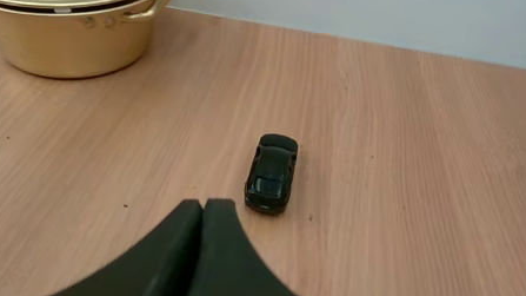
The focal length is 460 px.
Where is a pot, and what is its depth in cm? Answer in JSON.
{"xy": [67, 0], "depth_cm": 32.2}
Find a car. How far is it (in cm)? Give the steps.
Position in the image: (272, 173)
Edge pixels: (250, 168), (292, 179)
Size in the image = sqrt((292 - 250)^2 + (179 - 168)^2) = 43 px
Physical size ≈ 2.7 cm
Depth = focal length * physical size / size in the image = 460 * 2.7 / 43 = 28.9 cm
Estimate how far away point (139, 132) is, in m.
0.330
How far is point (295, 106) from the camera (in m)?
0.375
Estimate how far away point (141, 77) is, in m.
0.386
